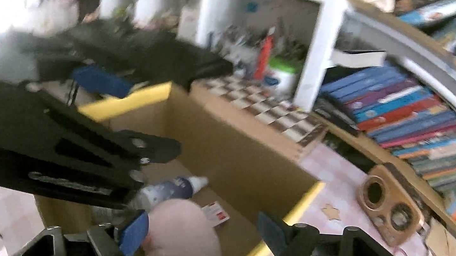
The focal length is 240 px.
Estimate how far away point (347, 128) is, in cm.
46.9
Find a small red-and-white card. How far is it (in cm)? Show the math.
Position in the image: (219, 214)
Opposite edges: (209, 203), (222, 223)
Apparent size = √((222 - 209)² + (223 - 203)²) = 24 px
True size ≈ 3.0 cm
Depth = focal length · true size / apparent size = 240 · 3.0 / 24 = 30.0 cm
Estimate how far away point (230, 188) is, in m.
0.302
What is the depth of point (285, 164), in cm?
22.7
